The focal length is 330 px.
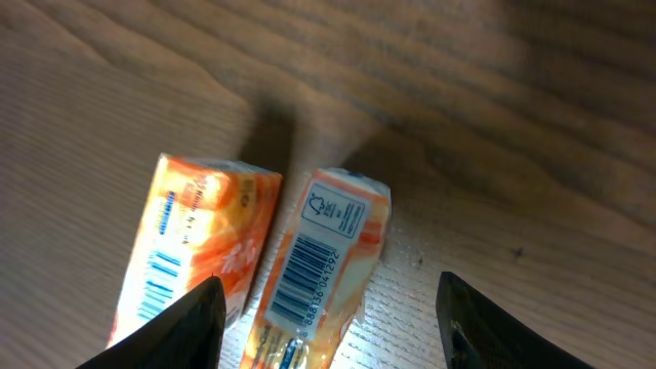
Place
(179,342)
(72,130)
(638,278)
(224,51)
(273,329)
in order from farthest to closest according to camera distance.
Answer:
(72,130) > (224,51) > (638,278) > (273,329) > (179,342)

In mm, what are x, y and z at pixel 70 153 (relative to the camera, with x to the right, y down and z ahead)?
(-137, -16, 177)

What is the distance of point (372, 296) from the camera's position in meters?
0.144

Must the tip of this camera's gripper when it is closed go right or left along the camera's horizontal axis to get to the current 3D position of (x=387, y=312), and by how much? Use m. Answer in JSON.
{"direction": "right", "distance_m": 0.027}

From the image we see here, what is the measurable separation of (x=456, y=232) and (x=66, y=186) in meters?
0.199

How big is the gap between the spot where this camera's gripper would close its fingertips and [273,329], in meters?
0.017

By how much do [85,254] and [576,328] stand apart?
0.760 feet

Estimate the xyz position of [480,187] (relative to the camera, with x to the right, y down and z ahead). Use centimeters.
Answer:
(6.3, 0.2, 13.4)

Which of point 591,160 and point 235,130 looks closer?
point 591,160

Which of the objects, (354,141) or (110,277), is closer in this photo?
(354,141)

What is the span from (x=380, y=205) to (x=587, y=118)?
0.096 m

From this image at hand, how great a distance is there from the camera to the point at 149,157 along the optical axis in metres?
0.166

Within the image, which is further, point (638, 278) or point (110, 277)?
point (110, 277)

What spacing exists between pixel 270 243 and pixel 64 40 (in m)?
0.156

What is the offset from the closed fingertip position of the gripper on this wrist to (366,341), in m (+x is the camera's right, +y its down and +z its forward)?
(0.018, 0.035, 0.050)

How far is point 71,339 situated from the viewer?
18.0 centimetres

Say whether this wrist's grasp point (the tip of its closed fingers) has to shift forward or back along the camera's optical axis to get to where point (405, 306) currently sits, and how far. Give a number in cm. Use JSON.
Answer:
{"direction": "forward", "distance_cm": 4.6}

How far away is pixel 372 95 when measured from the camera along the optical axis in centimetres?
14.2

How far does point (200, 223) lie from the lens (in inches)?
4.05

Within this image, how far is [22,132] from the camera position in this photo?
0.602ft

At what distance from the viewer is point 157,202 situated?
0.105 metres

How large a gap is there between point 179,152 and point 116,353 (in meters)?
0.119

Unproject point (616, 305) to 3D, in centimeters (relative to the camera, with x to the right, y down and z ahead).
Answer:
(11.0, 4.6, 12.4)

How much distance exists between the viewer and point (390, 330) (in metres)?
0.143

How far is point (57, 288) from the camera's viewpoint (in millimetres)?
181

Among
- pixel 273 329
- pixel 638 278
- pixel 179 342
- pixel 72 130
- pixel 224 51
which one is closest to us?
pixel 179 342
